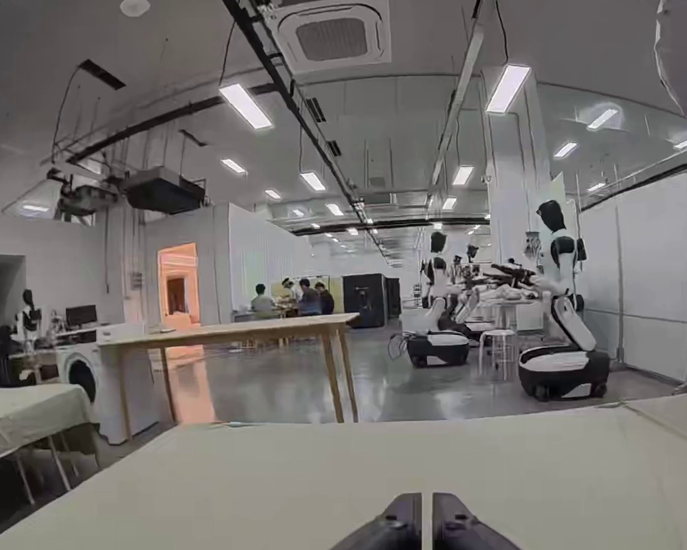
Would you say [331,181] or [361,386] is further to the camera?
[331,181]

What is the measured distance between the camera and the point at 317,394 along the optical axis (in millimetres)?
3288

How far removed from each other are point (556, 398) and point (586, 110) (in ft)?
22.288

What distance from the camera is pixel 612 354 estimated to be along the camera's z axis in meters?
2.717

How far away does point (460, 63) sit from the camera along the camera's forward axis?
534.7cm

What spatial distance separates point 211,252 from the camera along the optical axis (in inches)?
278.30

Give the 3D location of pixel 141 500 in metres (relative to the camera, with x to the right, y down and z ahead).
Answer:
(-0.508, 0.472, 0.617)

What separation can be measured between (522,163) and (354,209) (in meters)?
3.978

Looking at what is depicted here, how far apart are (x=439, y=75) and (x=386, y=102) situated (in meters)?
1.256

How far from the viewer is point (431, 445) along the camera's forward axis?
80.1 centimetres

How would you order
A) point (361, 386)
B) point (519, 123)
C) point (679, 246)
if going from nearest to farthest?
point (679, 246), point (361, 386), point (519, 123)

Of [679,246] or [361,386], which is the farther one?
[361,386]

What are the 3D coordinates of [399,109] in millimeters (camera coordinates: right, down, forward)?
(1008, -3555, 6922)

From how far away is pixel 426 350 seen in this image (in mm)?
3632

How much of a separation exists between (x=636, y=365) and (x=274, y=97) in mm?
6856

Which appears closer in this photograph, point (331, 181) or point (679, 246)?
point (679, 246)

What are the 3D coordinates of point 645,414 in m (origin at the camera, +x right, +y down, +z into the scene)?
(0.892, 0.387, 0.694)

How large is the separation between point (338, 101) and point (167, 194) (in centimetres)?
380.0

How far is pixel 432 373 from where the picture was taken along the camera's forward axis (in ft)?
11.472

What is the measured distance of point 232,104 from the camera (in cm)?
406.3

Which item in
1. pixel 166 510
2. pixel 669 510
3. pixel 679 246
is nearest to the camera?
pixel 669 510

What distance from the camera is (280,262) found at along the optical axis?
8.253 meters

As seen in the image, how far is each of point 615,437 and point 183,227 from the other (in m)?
8.029
